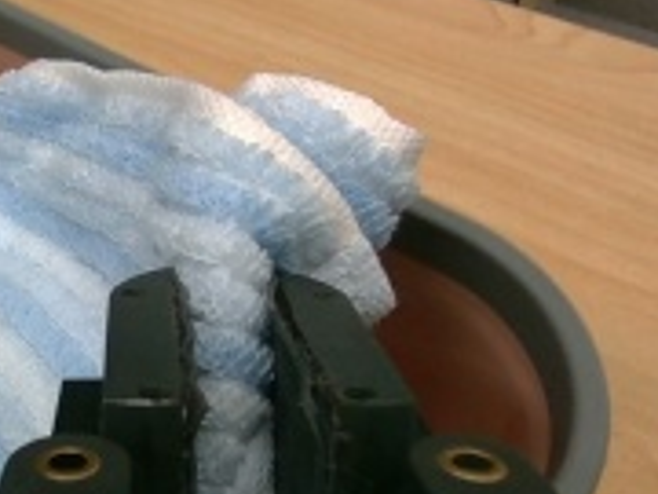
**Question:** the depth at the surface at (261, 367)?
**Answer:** 9.7 centimeters.

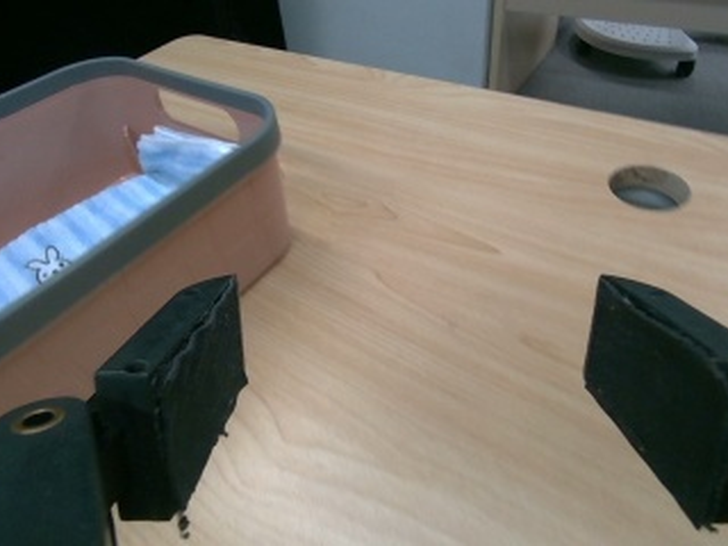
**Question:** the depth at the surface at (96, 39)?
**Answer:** 134.8 centimeters.

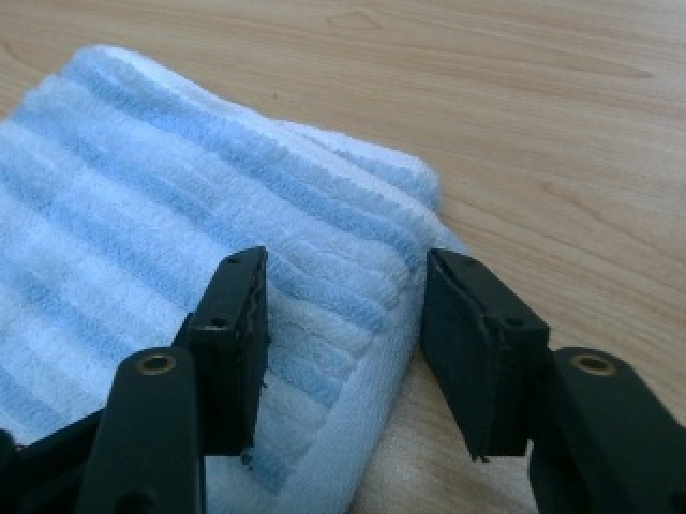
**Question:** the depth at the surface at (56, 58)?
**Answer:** 17.0 centimeters.

